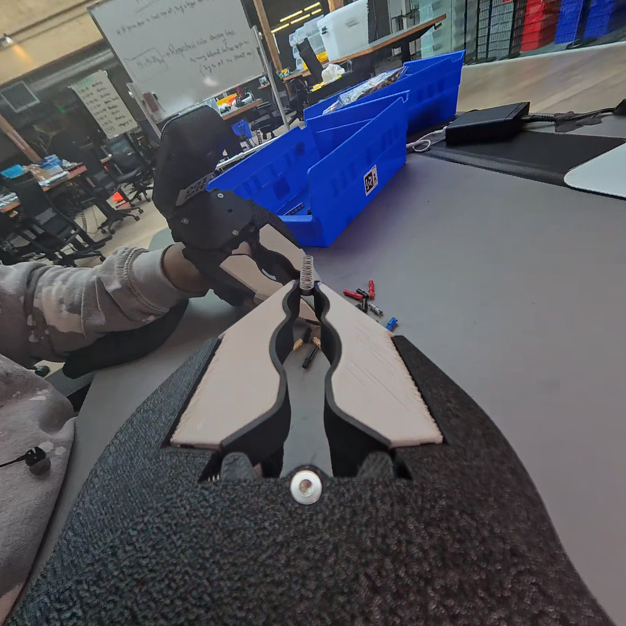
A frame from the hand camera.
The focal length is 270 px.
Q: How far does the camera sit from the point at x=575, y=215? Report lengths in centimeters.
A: About 26.4 centimetres.
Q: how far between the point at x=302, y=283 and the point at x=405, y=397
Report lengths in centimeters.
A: Close to 7.7 centimetres.
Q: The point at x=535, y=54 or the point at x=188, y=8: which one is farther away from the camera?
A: That's the point at x=535, y=54.
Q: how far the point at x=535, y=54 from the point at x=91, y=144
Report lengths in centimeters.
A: Around 576.5 centimetres, point to point.
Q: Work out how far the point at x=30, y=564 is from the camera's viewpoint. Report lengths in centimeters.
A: Somewhere near 18.5 centimetres.
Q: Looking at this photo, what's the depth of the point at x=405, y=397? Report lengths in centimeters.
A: Around 7.5 centimetres.
